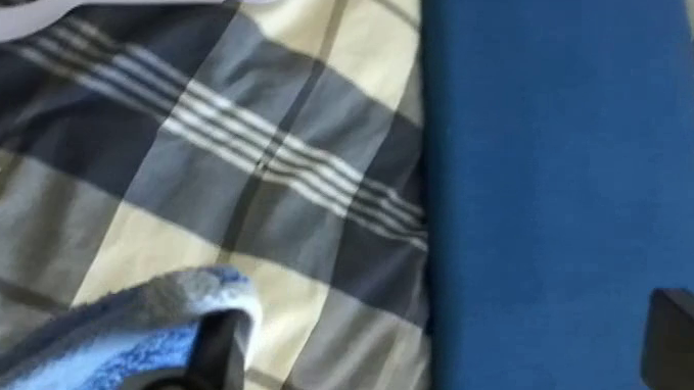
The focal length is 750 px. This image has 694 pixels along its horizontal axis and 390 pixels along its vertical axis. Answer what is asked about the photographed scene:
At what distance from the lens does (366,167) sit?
54.3 centimetres

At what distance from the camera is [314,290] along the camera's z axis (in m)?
0.50

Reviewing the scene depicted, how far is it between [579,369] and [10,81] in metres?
0.46

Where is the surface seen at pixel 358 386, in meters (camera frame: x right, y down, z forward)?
(0.007, 0.131, 0.508)

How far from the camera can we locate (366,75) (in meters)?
0.55

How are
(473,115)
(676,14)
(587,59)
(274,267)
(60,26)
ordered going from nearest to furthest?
(60,26)
(274,267)
(473,115)
(587,59)
(676,14)

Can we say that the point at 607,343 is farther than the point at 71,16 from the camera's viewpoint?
Yes

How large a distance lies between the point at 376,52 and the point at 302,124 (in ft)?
0.28

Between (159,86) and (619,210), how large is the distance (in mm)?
394

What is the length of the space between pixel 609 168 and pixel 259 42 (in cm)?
32.0

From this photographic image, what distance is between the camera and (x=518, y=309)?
22.48 inches

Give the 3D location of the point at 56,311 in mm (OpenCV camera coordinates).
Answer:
(-167, 67, 422)

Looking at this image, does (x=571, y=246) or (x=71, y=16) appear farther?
(x=571, y=246)

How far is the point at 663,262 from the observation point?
0.66 meters

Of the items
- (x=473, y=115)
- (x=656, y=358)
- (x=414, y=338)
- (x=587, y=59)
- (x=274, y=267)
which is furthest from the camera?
(x=587, y=59)

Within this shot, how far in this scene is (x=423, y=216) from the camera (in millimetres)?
565

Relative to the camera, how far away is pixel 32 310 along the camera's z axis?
1.361ft

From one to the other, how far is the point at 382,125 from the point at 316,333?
16.2cm

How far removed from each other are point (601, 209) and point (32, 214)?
17.37 inches

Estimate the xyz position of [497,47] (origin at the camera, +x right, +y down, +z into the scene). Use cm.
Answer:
(11.8, -11.6, 60.3)

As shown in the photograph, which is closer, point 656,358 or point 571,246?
point 656,358

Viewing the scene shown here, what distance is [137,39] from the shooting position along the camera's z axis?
0.46m

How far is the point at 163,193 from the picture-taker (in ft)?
1.52
